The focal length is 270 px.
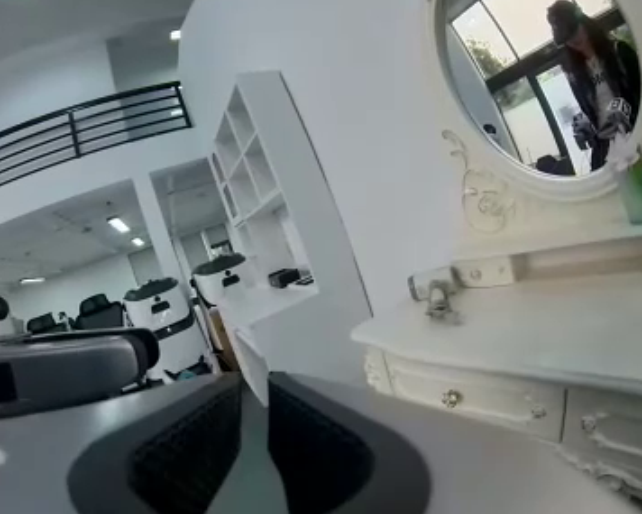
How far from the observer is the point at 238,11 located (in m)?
1.243

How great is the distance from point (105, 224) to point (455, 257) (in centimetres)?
484.6

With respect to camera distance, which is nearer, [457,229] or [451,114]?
[451,114]

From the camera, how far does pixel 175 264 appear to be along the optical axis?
274.6 cm

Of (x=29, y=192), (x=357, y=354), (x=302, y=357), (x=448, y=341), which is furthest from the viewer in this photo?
(x=29, y=192)

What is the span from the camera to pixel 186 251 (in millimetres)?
4936

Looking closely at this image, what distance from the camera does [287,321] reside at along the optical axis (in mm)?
1154

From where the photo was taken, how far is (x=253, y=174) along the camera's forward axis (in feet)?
4.558

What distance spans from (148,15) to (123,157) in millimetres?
2352

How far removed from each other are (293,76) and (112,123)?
2993mm

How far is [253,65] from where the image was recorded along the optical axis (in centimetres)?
138.2

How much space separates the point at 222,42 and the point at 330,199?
5.049ft

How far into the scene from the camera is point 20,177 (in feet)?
6.124

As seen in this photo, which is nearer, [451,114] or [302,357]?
[451,114]

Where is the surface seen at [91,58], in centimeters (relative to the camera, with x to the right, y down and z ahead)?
(-326.6, -301.6, 245.4)

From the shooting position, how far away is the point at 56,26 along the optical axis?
5.613ft

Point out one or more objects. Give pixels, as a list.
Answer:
- table (612,356)

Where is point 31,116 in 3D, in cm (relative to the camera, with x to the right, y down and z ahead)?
(-383.1, -193.3, 203.4)
